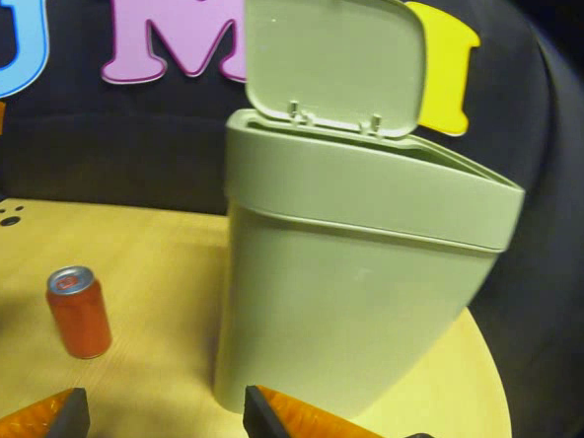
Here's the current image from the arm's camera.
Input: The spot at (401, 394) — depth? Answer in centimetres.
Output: 32.9 centimetres.
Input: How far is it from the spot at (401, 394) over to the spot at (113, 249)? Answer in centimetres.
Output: 53.6 centimetres.
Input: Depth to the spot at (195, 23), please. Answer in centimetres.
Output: 40.8 centimetres.
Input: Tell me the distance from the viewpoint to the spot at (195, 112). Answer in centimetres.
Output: 50.8 centimetres.
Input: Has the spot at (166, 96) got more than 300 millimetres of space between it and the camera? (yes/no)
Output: Yes.
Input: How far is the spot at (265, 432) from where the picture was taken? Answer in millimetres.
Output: 100 millimetres.
